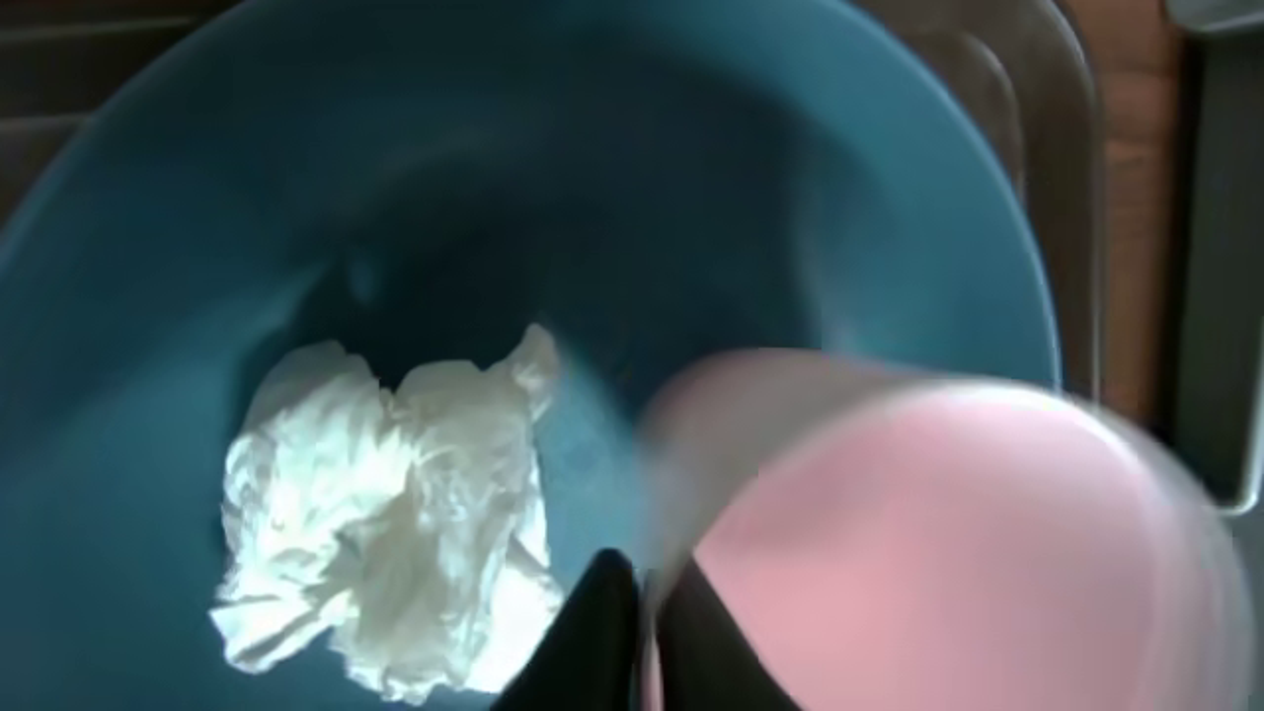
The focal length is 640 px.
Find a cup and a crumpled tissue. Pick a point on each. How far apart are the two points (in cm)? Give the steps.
Cup: at (948, 534), depth ≈ 12.3 cm
Crumpled tissue: at (386, 502), depth ≈ 12.0 cm
Gap in the image plane ≈ 10.7 cm
Depth gap = 12.3 - 12.0 = 0.3 cm
Straight-line distance = √(gap in the image plane² + depth gap²) = √(10.7² + 0.3²) = 10.7 cm
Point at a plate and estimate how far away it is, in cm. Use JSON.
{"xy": [496, 180], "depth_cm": 13.8}
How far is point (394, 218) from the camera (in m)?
0.133
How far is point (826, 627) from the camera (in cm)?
12.7
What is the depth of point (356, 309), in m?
0.135
